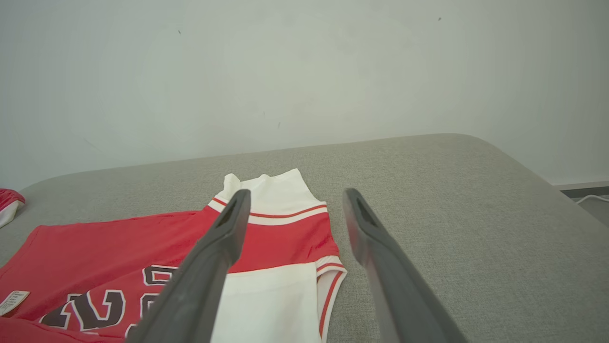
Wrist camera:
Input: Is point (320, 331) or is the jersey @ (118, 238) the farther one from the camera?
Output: The jersey @ (118, 238).
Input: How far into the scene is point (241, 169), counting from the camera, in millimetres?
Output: 410 millimetres.
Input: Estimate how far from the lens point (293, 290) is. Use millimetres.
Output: 207 millimetres.
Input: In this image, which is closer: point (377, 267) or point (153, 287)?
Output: Point (377, 267).
